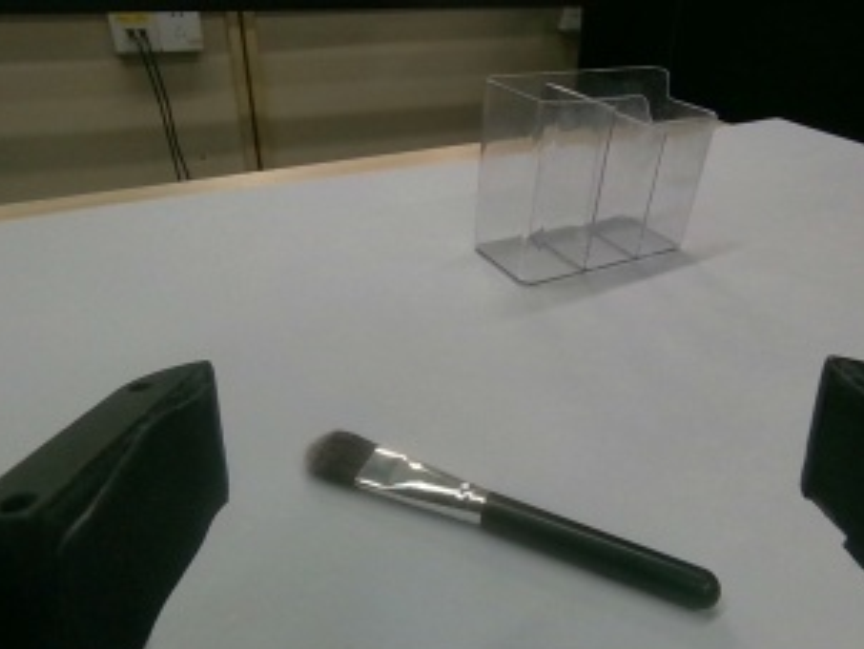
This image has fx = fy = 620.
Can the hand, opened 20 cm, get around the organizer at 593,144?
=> Yes.
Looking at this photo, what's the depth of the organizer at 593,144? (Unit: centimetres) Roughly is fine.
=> Approximately 32 cm.
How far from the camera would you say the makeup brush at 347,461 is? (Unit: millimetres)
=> Approximately 229 mm.
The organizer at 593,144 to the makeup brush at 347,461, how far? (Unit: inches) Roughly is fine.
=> Approximately 8 in.
